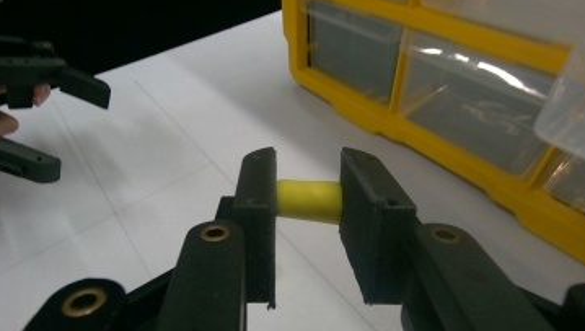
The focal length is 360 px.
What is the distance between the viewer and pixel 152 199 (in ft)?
0.96

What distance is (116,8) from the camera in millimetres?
811

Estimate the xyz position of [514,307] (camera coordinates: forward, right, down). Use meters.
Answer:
(0.054, 0.033, 0.021)

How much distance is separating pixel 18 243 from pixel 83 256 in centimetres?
5.8

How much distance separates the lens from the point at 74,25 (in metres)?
0.76

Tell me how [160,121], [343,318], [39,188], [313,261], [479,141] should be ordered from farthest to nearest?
[160,121] → [39,188] → [479,141] → [313,261] → [343,318]

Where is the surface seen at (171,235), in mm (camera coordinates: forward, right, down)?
(267, -92, 54)

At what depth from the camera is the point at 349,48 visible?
332 millimetres

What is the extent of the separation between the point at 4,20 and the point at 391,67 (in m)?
0.78

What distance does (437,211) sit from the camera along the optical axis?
0.908ft

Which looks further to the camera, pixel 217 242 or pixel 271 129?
pixel 271 129

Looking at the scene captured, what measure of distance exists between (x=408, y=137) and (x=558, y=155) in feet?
0.35

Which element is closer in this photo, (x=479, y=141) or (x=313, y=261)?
(x=313, y=261)

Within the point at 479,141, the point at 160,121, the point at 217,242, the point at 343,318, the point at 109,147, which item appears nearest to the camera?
the point at 217,242

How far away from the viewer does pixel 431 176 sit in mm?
303

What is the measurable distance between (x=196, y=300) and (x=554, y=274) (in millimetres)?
265

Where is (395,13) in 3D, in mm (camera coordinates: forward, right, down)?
(266, 77, -114)

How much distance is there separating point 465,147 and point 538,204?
0.208 ft

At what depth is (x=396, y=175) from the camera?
0.31m

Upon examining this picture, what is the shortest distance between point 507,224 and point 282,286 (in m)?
0.17

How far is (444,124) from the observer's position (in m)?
0.29

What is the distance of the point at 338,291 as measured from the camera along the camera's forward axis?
23.3 centimetres

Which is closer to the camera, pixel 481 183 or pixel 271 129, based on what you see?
pixel 481 183
